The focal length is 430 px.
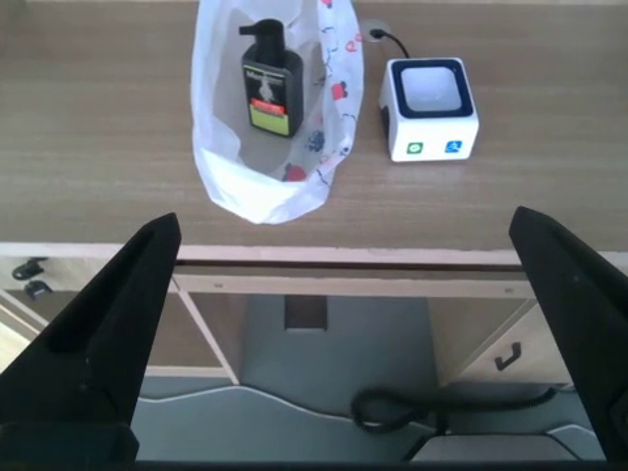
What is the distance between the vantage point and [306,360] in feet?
3.546

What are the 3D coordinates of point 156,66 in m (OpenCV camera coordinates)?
(-0.223, -0.239, 0.603)

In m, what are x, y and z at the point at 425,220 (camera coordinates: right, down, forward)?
(0.120, -0.015, 0.462)

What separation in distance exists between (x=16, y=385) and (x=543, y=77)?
69.3 cm

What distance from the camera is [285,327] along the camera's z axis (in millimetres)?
1122

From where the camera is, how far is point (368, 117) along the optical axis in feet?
1.804

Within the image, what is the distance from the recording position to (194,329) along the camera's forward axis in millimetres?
996

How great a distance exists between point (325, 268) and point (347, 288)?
0.164 ft

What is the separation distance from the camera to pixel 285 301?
45.63 inches

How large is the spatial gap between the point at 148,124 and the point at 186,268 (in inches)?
7.36

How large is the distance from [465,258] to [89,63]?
56.9cm

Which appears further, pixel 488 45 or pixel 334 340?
pixel 334 340

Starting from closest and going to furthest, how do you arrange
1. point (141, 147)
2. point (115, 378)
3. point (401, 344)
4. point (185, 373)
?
point (115, 378), point (141, 147), point (185, 373), point (401, 344)

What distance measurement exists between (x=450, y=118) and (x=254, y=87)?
217 mm

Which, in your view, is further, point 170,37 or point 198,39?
point 170,37

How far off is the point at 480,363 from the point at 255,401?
0.524 meters

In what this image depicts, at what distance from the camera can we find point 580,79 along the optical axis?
605 mm

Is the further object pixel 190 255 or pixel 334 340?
pixel 334 340

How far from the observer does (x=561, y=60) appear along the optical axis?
2.064ft

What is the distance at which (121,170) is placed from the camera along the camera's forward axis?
0.491 metres

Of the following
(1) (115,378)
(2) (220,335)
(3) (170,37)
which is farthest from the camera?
(2) (220,335)

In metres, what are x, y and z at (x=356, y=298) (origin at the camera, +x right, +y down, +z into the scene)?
(0.116, 0.175, 1.176)

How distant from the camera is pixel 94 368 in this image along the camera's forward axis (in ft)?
0.257
